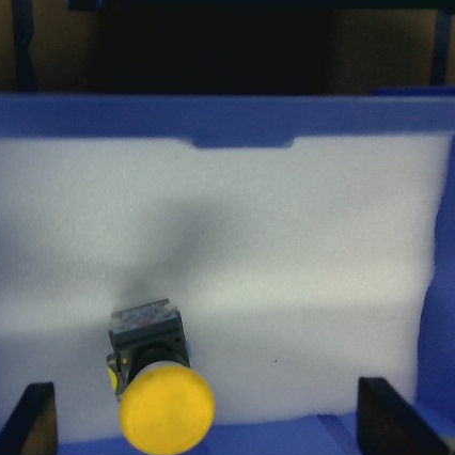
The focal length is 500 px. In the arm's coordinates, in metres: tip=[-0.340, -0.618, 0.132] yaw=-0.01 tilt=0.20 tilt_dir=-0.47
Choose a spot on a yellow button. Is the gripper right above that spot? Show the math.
Yellow button: at (168, 404)
Going straight down, the gripper lands at: (153, 281)
Offset right in the picture ~ -0.006 m, after correcting for the viewing angle (in raw pixels, the point is right of the landing spot)
Offset up in the picture ~ -0.025 m
Picture right, in the arm's axes = (cos(yaw), sin(yaw)) = (cos(-0.01), sin(-0.01)) = (1.000, -0.010)
Picture up, in the arm's axes = (-sin(yaw), cos(yaw)) = (0.010, 1.000)
Move = offset right * picture right + offset up * picture up = -0.006 * (1.000, -0.010) + (-0.025) * (0.010, 1.000) = (-0.006, -0.025) m
Goal = tip + move = (-0.340, -0.618) + (-0.006, -0.025) = (-0.346, -0.643) m
Distance to move = sqrt((-0.006)**2 + (-0.025)**2) = 0.026 m
Lined up (within 0.02 m)? 0.026 >= 0.02, so no
